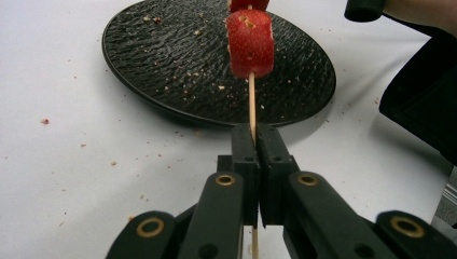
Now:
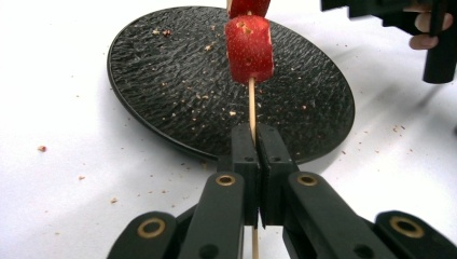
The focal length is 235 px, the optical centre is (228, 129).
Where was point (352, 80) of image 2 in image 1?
[335, 58]
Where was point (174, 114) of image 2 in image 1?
[166, 88]
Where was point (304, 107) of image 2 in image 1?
[289, 81]
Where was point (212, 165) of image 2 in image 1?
[204, 132]
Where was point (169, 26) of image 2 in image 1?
[159, 13]
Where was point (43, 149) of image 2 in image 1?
[46, 122]
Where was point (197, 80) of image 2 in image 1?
[188, 60]
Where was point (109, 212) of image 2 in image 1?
[110, 172]
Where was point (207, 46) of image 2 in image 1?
[196, 31]
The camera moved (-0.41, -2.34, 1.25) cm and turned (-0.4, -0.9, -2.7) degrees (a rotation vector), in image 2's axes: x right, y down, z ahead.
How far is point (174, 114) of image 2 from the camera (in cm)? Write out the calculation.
Match in image 1: (166, 88)
Lens distortion: small
Without the rotation = (166, 88) rotated by (0.4, 0.9, 2.7) degrees = (172, 84)
Shift in y = 84 - 114 = -30 px
Pixels from centre = 84 - 129 = -45 px
Depth = (focal length * move down - pixels from centre * move ahead) / shift = (235 * (-2.34) - (-45) * 1.25) / (-30) = (-549.9 - (-56.25)) / (-30) = -493.65 / (-30) = 16.5 cm
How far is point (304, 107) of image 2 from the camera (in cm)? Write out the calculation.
Match in image 1: (289, 81)
Lens distortion: small
Without the rotation = (289, 81) rotated by (0.4, 0.9, 2.7) degrees = (295, 82)
Shift in y = 82 - 107 = -25 px
Pixels from centre = 82 - 129 = -47 px
Depth = (focal length * move down - pixels from centre * move ahead) / shift = (235 * (-2.34) - (-47) * 1.25) / (-25) = (-549.9 - (-58.75)) / (-25) = -491.15 / (-25) = 19.6 cm
